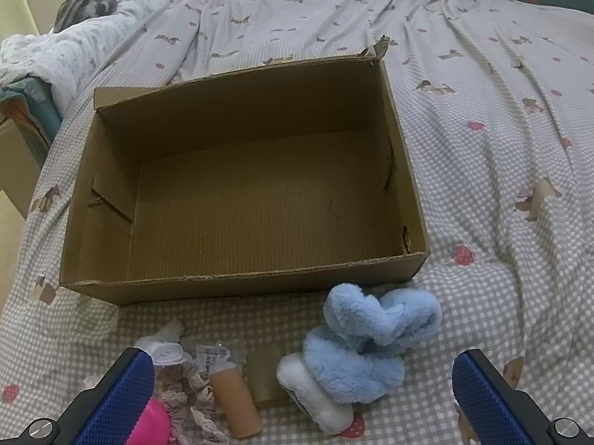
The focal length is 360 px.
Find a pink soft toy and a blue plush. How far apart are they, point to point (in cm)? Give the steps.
Pink soft toy: at (150, 434), depth ≈ 21.8 cm
Blue plush: at (352, 355), depth ≈ 21.8 cm
Gap across the image ≈ 15.6 cm
Depth gap = 21.8 − 21.8 = 0.0 cm
Straight-line distance = √(gap across the image² + depth gap²) = √(15.6² + 0.0²) = 15.6 cm
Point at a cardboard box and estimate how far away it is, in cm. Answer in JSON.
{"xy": [270, 179], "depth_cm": 36.8}
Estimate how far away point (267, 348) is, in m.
0.269
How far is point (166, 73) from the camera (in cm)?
72.8
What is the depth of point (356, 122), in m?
0.363
